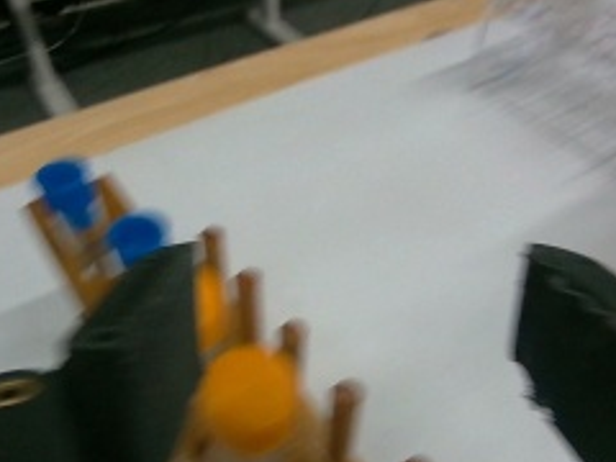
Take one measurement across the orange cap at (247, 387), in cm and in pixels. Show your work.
True span ≈ 2.2 cm
Endpoints: (247, 347), (247, 453)
Span in the image = 453 − 347 = 106 px
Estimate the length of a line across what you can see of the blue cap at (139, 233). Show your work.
True span ≈ 1.5 cm
Endpoints: (115, 248), (163, 219)
Span in the image = √((163 − 115)² + (248 − 219)²) = 56 px
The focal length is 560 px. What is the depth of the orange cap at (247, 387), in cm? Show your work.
Distance from the camera = focal length × true span ÷ span in the image = 560 × 2.2 ÷ 106 = 11.6 cm
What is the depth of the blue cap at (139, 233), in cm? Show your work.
Distance from the camera = focal length × true span ÷ span in the image = 560 × 1.5 ÷ 56 = 15.0 cm
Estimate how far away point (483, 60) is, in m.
0.431
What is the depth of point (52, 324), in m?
0.283
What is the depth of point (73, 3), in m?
1.928
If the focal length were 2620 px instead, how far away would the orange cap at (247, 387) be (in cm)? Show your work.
Distance from the camera = focal length × true span ÷ span in the image = 2620 × 2.2 ÷ 106 = 54.4 cm
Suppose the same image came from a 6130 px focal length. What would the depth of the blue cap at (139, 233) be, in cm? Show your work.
Distance from the camera = focal length × true span ÷ span in the image = 6130 × 1.5 ÷ 56 = 164.2 cm
